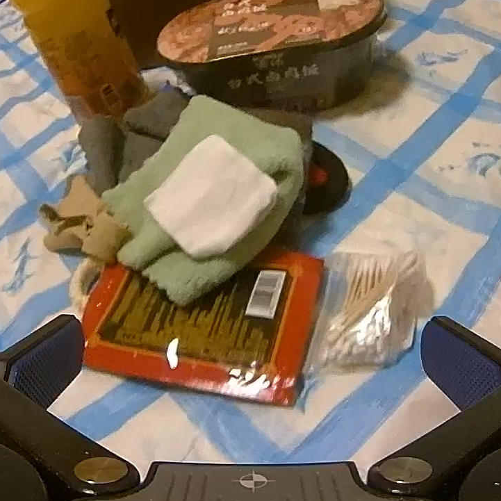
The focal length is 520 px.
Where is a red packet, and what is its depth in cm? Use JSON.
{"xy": [202, 327], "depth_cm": 32.4}
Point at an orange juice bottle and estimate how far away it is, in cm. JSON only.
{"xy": [70, 35], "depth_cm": 44.5}
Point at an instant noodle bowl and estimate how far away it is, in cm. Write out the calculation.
Location: (275, 49)
Edge pixels: (162, 57), (374, 41)
Size in the image = sqrt((374 - 162)^2 + (57 - 41)^2) = 213 px
Physical size ≈ 18.7 cm
Distance = focal length * physical size / size in the image = 520 * 18.7 / 213 = 45.7 cm
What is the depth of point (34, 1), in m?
0.42
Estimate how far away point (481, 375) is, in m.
0.10
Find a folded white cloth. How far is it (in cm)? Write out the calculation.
Location: (210, 195)
Edge pixels: (172, 239), (251, 160)
Size in the image = sqrt((251 - 172)^2 + (239 - 160)^2) = 112 px
Physical size ≈ 7.4 cm
Distance = focal length * physical size / size in the image = 520 * 7.4 / 112 = 34.4 cm
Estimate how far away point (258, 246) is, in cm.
34.3
